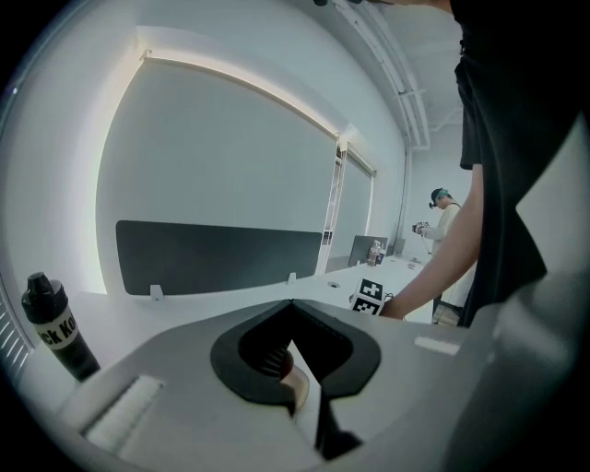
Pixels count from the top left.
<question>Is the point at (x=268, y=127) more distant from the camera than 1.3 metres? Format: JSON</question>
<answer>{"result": false}</answer>
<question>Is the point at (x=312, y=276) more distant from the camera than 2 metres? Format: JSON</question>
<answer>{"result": false}</answer>
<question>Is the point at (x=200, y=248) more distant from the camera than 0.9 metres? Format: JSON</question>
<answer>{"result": false}</answer>
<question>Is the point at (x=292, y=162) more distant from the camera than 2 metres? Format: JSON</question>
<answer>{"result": false}</answer>
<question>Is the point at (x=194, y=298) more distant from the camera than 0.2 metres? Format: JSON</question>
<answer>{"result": true}</answer>
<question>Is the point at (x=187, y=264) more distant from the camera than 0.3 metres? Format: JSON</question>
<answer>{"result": true}</answer>
